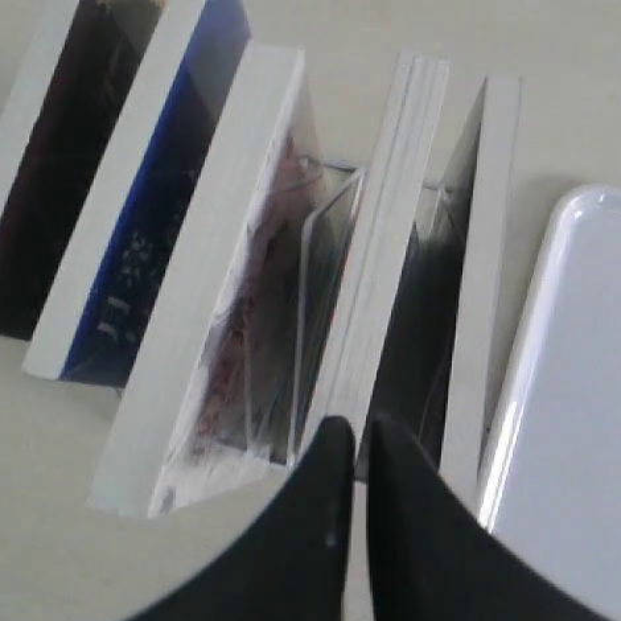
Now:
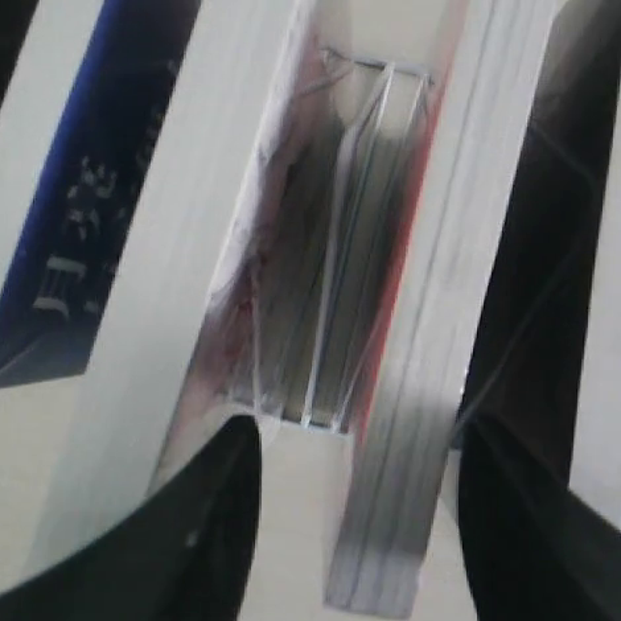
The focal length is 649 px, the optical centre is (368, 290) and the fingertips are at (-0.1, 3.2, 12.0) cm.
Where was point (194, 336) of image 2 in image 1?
[204, 339]
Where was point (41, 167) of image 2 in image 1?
[110, 235]
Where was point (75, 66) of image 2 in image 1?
[134, 172]
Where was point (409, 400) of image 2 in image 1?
[337, 399]
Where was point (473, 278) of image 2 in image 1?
[383, 301]
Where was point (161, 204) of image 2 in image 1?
[185, 254]
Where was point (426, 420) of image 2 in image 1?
[348, 414]
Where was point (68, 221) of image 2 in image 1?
[122, 273]
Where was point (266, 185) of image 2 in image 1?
[251, 250]
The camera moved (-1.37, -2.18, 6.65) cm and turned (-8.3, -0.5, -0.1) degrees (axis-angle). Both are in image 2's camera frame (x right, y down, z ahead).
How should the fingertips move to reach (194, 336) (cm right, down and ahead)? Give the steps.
Match in image 1: (204, 339)
Lens distortion: small
Without the rotation = (204, 339) rotated by (8.3, 0.5, 0.1) degrees = (210, 245)
Shift in y = 245 − 336 = -91 px
Pixels from centre = 245 − 290 = -45 px
Depth = (focal length × move down − pixels from centre × move ahead) ÷ shift = (649 × (-2.18) − (-45) × 6.65) ÷ (-91) = (-1414.82 − (-299.25)) ÷ (-91) = -1115.57 ÷ (-91) = 12.3 cm
Right of the camera = (x − centre x) × depth ÷ focal length = (194 − 368) × 12.3 ÷ 649 = -3.3 cm
Down from the camera = (y − centre y) × depth ÷ focal length = (336 − 290) × 12.3 ÷ 649 = 0.9 cm
Offset = (right, down, depth) − fingertips = (-3.3, 0.9, 12.3) − (-0.1, 3.2, 12.0) = (-3.2, -2.3, 0.3) cm
Between the fingers? no
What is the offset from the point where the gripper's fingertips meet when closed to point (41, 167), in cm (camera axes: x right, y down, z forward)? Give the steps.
Match in image 1: (110, 235)
Lens distortion: small
Without the rotation = (110, 235) rotated by (8.3, 0.5, 0.1) degrees = (111, 138)
Shift in x = 111 − 41 = 70 px
Pixels from centre = 111 − 368 = -257 px
Depth = (focal length × move right − pixels from centre × move ahead) ÷ shift = (649 × (-1.37) − (-257) × 6.65) ÷ 70 = (-889.13 − (-1709.05)) ÷ 70 = 819.92 ÷ 70 = 11.7 cm
Right of the camera = (x − centre x) × depth ÷ focal length = (41 − 368) × 11.7 ÷ 649 = -5.9 cm
Down from the camera = (y − centre y) × depth ÷ focal length = (167 − 290) × 11.7 ÷ 649 = -2.2 cm
Offset = (right, down, depth) − fingertips = (-5.9, -2.2, 11.7) − (-0.1, 3.2, 12.0) = (-5.8, -5.4, -0.3) cm
Between the fingers? no
